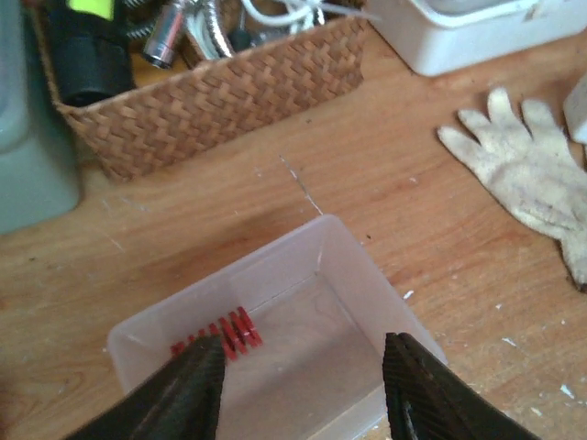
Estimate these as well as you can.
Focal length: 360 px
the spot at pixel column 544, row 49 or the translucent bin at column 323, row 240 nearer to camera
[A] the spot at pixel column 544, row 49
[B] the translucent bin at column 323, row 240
B
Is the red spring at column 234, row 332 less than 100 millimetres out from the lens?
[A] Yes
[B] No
B
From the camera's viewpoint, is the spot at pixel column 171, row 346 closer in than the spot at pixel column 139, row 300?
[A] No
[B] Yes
B
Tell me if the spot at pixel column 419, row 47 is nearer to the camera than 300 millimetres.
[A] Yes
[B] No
B
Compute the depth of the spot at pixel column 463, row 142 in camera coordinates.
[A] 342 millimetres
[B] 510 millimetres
A
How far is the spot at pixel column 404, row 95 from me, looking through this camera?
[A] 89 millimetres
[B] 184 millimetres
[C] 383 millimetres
C
